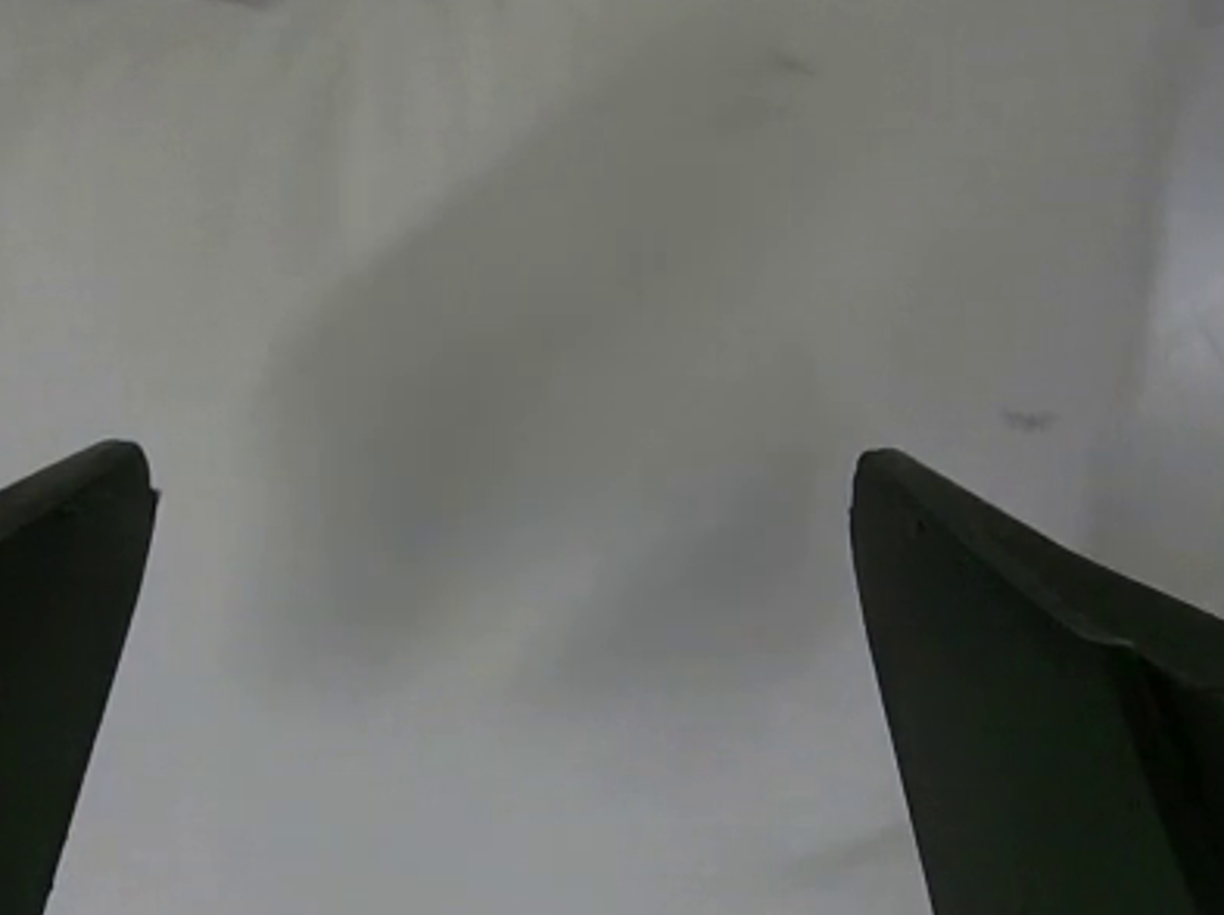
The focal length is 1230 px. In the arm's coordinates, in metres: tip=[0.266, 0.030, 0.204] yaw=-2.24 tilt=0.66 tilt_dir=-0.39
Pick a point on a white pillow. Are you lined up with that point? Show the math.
White pillow: pixel (506, 294)
Going straight down, the gripper lands at: (677, 223)
Error right in the image ~ -0.013 m
Error up in the image ~ 0.009 m (measured in the arm's xy plane; from this camera angle, the point appears below the landing spot)
Image right, in the arm's axes = (cos(yaw), sin(yaw)) = (cos(-2.24), sin(-2.24)) = (-0.620, -0.784)
Image up, in the arm's axes = (-sin(yaw), cos(yaw)) = (0.784, -0.620)
Move = error right * image right + error up * image up = -0.013 * (-0.620, -0.784) + 0.009 * (0.784, -0.620) = (0.015, 0.005) m
New position = tip + move = (0.266, 0.030) + (0.015, 0.005) = (0.281, 0.035) m
Length of the move = sqrt(0.015**2 + 0.005**2) = 0.016 m
Lined up (within 0.02 m)? 0.016 < 0.02, so yes
